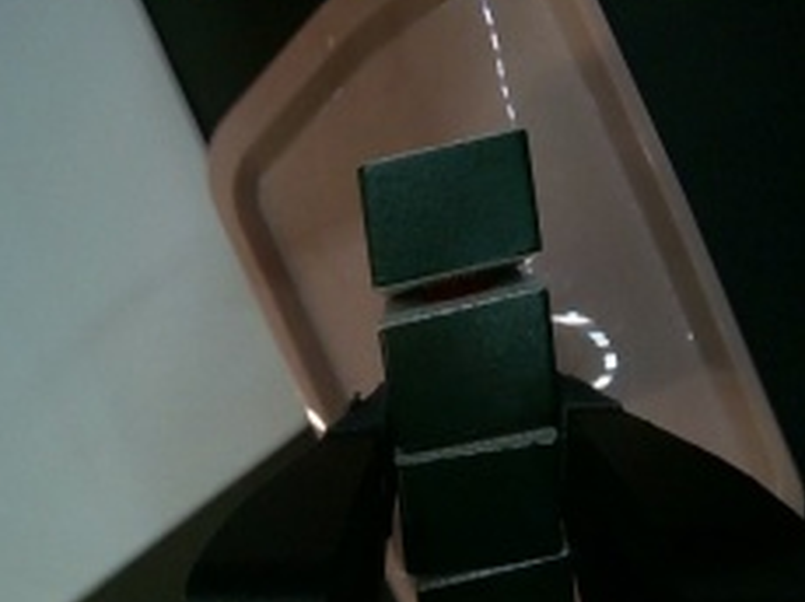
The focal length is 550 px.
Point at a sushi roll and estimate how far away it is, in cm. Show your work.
Position in the image: (453, 215)
Edges: (390, 415), (557, 395)
Apparent size = sqrt((557 - 390)^2 + (415 - 395)^2) = 168 px
Physical size: about 3.1 cm
Depth = focal length * physical size / apparent size = 550 * 3.1 / 168 = 10.1 cm
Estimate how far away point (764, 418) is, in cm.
21.9
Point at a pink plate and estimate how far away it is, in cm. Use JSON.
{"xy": [659, 278], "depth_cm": 22.5}
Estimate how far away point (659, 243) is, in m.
0.223
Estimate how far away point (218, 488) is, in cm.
25.3
